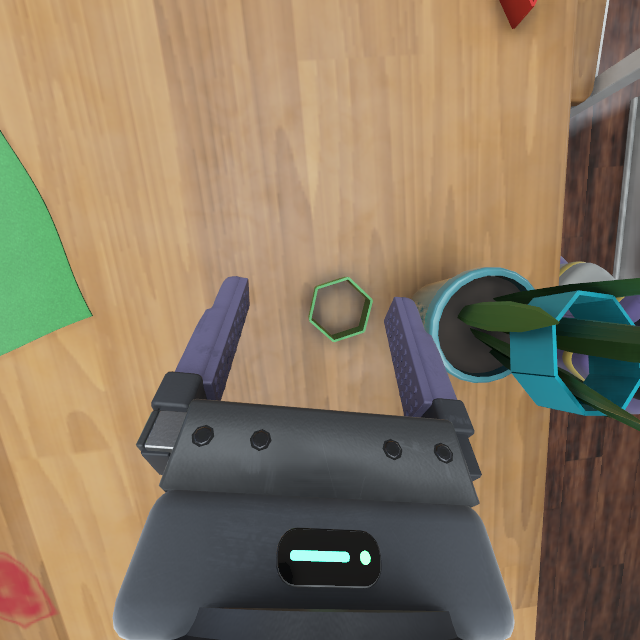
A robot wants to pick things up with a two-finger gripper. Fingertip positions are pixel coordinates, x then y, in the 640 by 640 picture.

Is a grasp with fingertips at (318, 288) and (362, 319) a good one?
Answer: No

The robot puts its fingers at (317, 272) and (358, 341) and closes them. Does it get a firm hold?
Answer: Yes

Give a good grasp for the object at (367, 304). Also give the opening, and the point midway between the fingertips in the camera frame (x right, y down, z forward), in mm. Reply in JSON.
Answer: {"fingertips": [[311, 336], [366, 278]], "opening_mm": 75, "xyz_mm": [18, -11, 255]}

